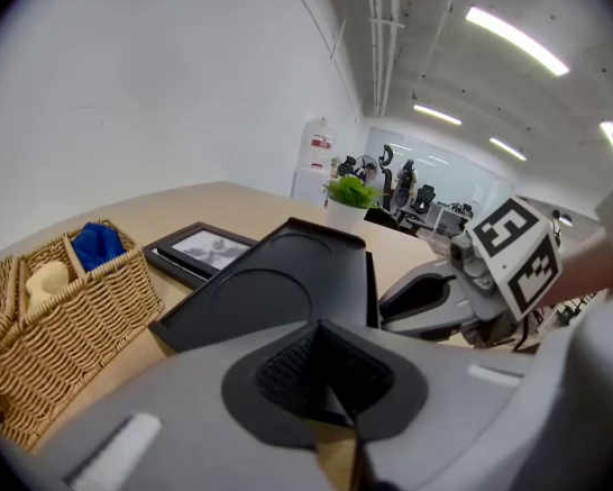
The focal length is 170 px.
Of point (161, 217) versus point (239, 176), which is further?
point (239, 176)

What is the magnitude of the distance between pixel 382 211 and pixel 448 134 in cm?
470.7

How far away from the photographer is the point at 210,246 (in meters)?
0.27

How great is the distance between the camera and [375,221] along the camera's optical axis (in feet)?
2.84

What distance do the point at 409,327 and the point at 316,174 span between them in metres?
1.54

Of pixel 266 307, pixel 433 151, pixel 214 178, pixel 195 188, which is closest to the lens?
pixel 266 307

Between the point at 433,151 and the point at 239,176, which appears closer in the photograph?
the point at 239,176

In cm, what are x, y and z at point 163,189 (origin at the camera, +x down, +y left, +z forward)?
(-21.5, 56.3, 53.2)

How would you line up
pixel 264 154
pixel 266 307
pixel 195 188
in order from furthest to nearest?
pixel 264 154 > pixel 195 188 > pixel 266 307

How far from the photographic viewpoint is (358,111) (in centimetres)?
303.8

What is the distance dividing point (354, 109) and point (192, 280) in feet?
12.52

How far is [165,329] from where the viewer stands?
0.08 metres

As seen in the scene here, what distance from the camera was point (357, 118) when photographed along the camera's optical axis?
3.15 meters

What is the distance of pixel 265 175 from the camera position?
1151mm

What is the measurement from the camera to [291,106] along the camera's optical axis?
107.1 centimetres

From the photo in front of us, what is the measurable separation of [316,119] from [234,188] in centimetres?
115.6

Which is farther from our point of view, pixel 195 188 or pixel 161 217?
pixel 195 188

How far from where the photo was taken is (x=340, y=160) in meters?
3.04

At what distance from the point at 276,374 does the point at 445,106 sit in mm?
5172

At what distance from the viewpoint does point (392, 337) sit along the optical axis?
0.07m

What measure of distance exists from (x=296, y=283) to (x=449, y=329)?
0.15 m

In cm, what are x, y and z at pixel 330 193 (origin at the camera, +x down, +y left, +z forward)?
(-13.2, -6.1, 41.7)

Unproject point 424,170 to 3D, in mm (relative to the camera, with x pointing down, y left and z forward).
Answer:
(-1928, -3035, 3559)
